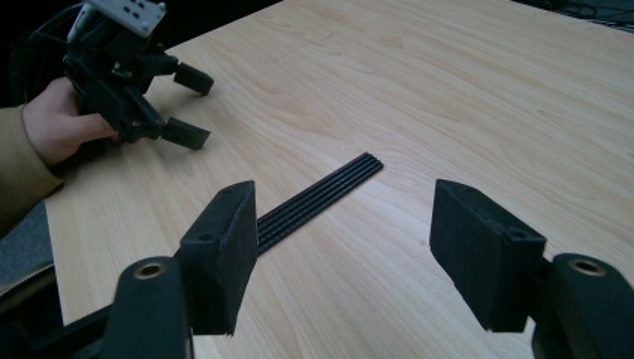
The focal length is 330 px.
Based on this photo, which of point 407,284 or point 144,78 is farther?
point 144,78

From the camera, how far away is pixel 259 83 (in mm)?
389

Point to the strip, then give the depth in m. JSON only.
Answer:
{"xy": [322, 198], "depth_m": 0.264}

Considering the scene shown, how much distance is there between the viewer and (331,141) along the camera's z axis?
12.18 inches

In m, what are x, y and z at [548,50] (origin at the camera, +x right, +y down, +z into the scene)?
(0.258, -0.144, 0.359)

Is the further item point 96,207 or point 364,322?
point 96,207

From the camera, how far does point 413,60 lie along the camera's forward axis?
379 mm

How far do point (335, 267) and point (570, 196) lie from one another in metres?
0.18

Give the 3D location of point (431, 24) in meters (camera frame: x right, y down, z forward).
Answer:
(0.152, -0.204, 0.427)

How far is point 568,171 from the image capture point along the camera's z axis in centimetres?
25.4

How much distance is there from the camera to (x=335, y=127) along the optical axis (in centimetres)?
32.0

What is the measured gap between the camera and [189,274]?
0.227ft

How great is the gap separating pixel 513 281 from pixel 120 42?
0.32 meters

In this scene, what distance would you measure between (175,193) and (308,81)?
0.633ft

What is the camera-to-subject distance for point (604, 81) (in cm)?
31.5

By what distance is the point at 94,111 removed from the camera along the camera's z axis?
11.75 inches

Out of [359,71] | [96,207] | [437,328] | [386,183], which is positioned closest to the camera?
[437,328]

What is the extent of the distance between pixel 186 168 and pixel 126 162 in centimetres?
6.9
